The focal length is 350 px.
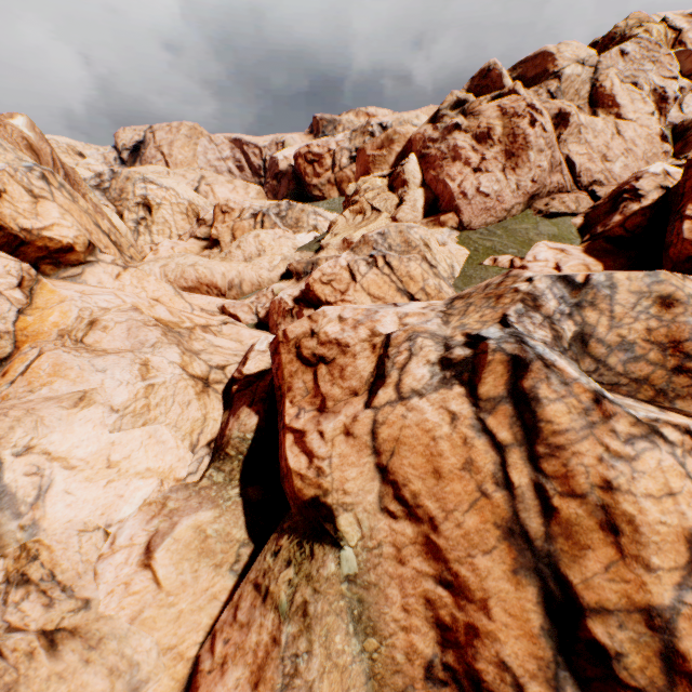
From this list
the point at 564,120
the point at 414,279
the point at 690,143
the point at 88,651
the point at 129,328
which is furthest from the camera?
the point at 690,143

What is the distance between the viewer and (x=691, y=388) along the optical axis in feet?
18.8

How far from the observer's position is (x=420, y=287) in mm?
13711

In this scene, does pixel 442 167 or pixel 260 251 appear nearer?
pixel 442 167

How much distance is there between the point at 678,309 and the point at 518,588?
5.67 m

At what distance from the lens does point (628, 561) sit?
4.95 meters

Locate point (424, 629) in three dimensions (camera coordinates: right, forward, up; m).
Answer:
(1.34, 5.90, -4.84)

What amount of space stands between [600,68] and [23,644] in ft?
103

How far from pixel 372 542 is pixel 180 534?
4509mm

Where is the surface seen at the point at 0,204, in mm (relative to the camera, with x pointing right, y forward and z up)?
(-11856, 11875, 4843)

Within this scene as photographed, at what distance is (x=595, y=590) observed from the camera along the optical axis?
16.6 ft

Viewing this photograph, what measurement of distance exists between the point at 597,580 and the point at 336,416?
4.88 metres

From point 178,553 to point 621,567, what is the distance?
809 cm

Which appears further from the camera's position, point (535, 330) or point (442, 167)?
point (442, 167)

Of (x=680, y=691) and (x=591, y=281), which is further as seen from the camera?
(x=591, y=281)

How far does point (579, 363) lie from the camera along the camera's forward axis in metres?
6.66

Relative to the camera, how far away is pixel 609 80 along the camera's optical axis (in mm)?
18734

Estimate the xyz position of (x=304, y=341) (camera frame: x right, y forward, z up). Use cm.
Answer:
(-106, 883, 12)

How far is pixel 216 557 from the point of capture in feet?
25.1

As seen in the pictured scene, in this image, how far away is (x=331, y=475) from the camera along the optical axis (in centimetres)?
678

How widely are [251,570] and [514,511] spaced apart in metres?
5.28

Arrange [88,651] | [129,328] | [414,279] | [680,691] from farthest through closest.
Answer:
[414,279] → [129,328] → [88,651] → [680,691]

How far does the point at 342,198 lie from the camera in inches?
2886
